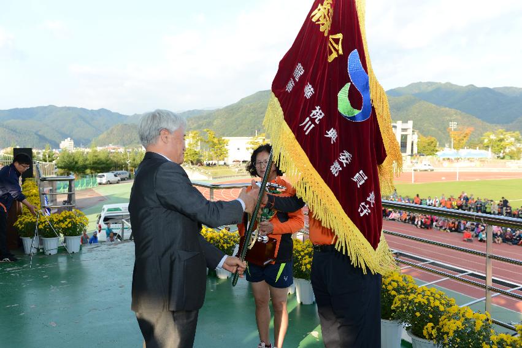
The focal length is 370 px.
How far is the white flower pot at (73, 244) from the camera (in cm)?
593.0
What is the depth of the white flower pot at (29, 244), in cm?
593.0
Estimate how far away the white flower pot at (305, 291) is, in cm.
371.7
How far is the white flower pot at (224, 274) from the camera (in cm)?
450.8
